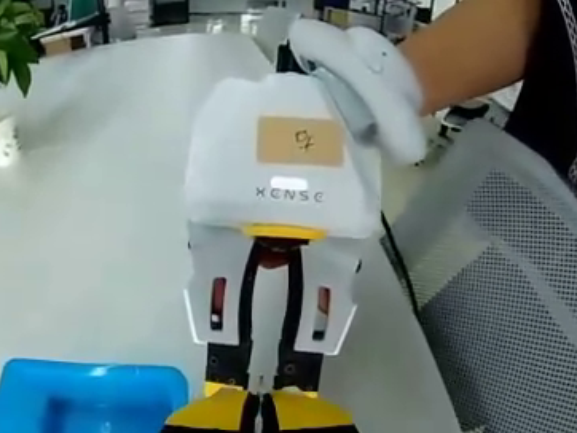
Q: Kindly provide the distance between the blue container at (61, 414) and the tan sticker at (287, 139). Answer in inches. Just the number.
A: 9.0
Q: Which is closer to where the photo was taken from, the tan sticker at (287, 139) or the blue container?
A: tan sticker
Q: What is the true length of the tan sticker at (287, 139), not its size in pixels in inches? Just the number.
A: 1.0
